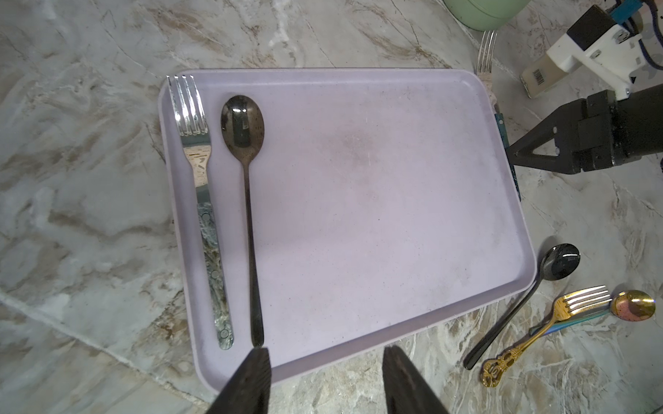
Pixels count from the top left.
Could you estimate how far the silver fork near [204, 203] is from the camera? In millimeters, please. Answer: The camera is separated from the silver fork near [204, 203] by 210mm.
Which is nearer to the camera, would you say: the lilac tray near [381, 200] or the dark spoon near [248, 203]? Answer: Between the lilac tray near [381, 200] and the dark spoon near [248, 203], the lens is nearest to the dark spoon.
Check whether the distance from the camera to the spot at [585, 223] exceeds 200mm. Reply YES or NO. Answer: YES
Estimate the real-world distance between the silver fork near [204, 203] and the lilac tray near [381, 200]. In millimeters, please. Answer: Between the silver fork near [204, 203] and the lilac tray near [381, 200], the distance is 170mm.
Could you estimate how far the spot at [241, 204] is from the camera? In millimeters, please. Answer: The spot at [241, 204] appears at a camera distance of 222mm.
